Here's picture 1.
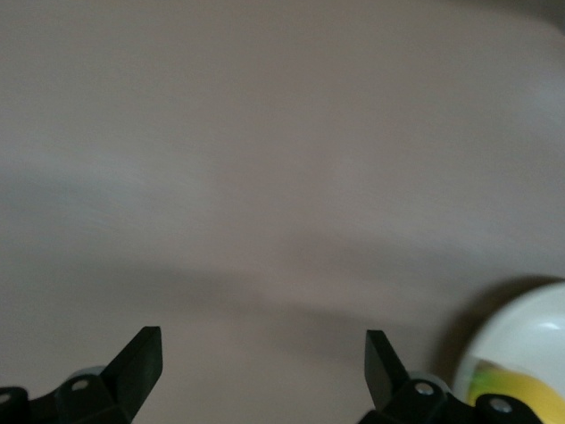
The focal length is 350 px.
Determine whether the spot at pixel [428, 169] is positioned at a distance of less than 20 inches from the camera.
yes
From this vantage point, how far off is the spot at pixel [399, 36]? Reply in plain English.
The spot at pixel [399, 36] appears at a camera distance of 11.0 inches.
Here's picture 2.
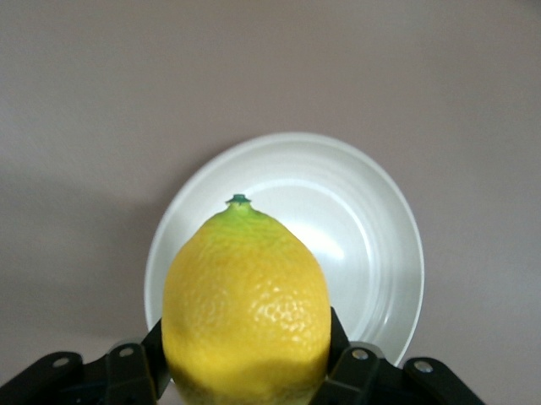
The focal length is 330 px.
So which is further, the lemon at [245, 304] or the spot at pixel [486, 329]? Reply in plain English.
Of the pair the lemon at [245, 304] and the spot at pixel [486, 329], the one farther out is the spot at pixel [486, 329].
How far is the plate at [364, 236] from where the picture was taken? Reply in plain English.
From where the picture was taken, the plate at [364, 236] is about 9.7 inches away.
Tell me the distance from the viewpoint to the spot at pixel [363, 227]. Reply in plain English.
The range from the camera to the spot at pixel [363, 227] is 9.7 inches.
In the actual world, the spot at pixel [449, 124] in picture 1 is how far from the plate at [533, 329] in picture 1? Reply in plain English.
From the spot at pixel [449, 124] in picture 1 to the plate at [533, 329] in picture 1 it is 6.8 inches.
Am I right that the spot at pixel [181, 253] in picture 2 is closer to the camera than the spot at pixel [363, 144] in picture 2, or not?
yes
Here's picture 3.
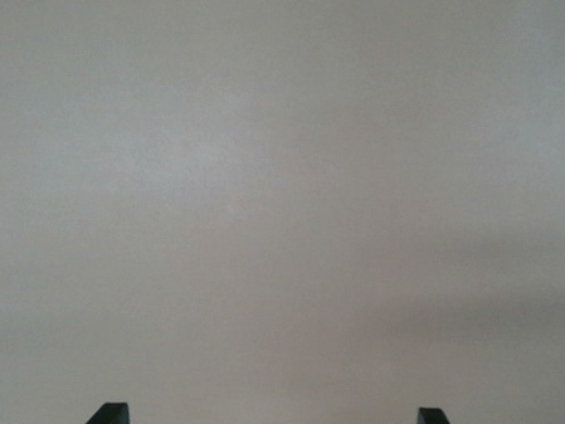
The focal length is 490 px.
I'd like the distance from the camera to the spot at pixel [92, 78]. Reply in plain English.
The spot at pixel [92, 78] has a depth from the camera of 22.8 inches.
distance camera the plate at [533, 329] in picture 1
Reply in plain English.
The plate at [533, 329] in picture 1 lies at roughly 10.3 inches from the camera.
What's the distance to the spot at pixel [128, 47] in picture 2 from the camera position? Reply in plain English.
Judging by eye, the spot at pixel [128, 47] in picture 2 is 8.2 inches from the camera.
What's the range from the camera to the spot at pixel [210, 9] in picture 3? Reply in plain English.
The estimated depth of the spot at pixel [210, 9] in picture 3 from the camera is 22.1 inches.
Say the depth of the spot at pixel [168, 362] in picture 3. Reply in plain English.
The z-distance from the camera to the spot at pixel [168, 362] in picture 3 is 23.5 inches.
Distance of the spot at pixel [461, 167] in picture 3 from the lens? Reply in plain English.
Seen from the camera, the spot at pixel [461, 167] in picture 3 lies at a depth of 21.5 inches.
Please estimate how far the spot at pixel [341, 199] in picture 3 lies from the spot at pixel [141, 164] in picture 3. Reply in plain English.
As the crow flies, the spot at pixel [341, 199] in picture 3 to the spot at pixel [141, 164] in picture 3 is 9.3 inches.
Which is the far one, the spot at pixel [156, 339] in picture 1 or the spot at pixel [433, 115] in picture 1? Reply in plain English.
Given the spot at pixel [156, 339] in picture 1 and the spot at pixel [433, 115] in picture 1, the farther one from the lens is the spot at pixel [433, 115] in picture 1.
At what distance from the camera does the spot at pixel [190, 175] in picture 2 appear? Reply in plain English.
The z-distance from the camera to the spot at pixel [190, 175] in picture 2 is 8.6 inches.
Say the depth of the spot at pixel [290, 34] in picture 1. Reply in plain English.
The spot at pixel [290, 34] in picture 1 appears at a camera distance of 10.8 inches.
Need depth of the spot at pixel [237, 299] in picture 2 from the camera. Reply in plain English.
The spot at pixel [237, 299] in picture 2 sits 3.9 inches from the camera.
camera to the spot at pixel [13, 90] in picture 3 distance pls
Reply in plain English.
The spot at pixel [13, 90] in picture 3 appears at a camera distance of 23.1 inches.
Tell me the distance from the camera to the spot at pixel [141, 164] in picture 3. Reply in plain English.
The range from the camera to the spot at pixel [141, 164] in picture 3 is 22.9 inches.
